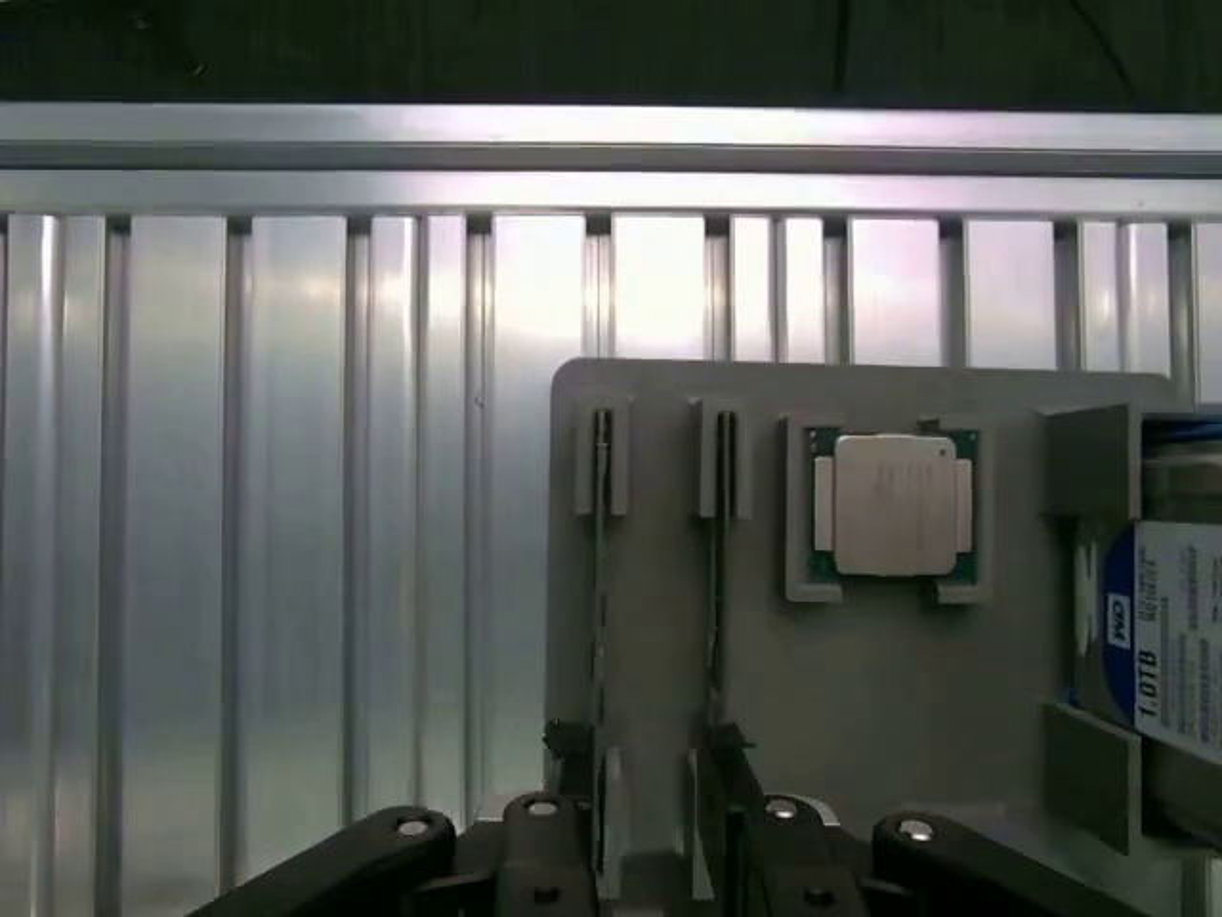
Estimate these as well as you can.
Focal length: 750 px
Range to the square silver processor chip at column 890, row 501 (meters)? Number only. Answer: 0.229
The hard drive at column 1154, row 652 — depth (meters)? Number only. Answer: 0.202
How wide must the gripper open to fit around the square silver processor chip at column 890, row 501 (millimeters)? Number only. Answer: 37
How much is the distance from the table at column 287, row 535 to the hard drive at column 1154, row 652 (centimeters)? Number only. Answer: 25.7
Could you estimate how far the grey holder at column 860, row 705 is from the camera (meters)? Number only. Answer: 0.239
